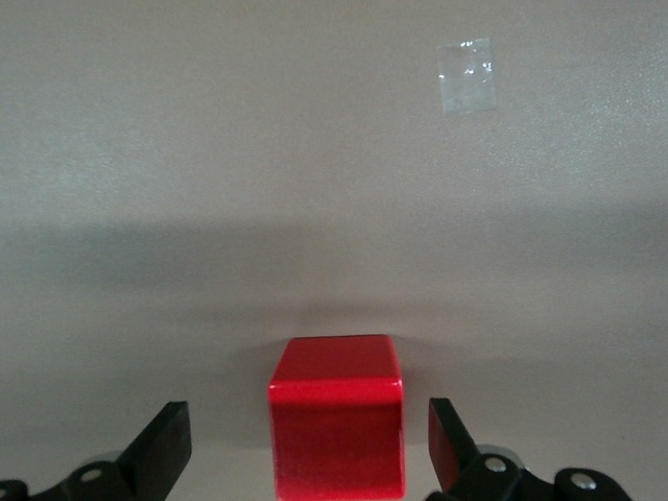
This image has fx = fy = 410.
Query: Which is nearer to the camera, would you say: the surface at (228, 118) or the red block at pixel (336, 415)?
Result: red block at pixel (336, 415)
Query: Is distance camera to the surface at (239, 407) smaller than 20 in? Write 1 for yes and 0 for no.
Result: 1
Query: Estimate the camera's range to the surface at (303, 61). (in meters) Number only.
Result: 0.174
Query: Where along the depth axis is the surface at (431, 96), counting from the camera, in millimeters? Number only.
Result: 175
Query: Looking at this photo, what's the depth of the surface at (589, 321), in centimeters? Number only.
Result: 18.7
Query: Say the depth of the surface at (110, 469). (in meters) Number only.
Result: 0.106
